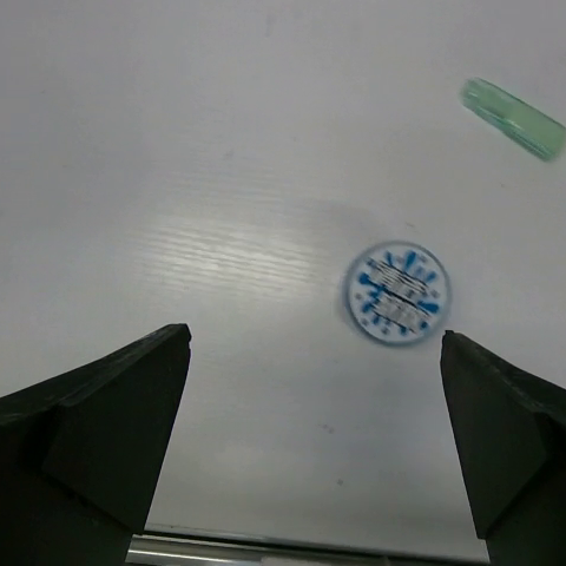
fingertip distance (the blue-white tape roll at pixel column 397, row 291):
5 inches
